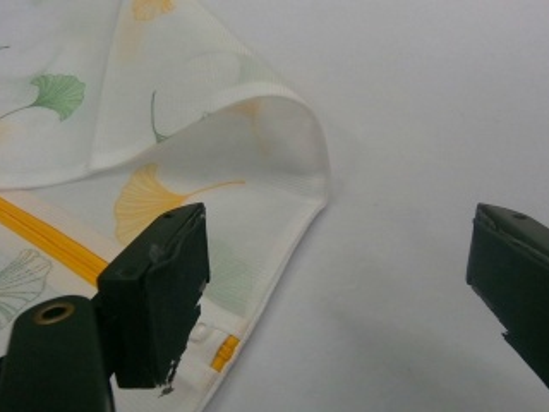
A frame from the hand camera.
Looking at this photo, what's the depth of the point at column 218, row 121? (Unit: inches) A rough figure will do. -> 8 in
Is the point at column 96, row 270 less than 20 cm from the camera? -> Yes
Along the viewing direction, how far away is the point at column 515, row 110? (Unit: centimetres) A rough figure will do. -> 19 cm
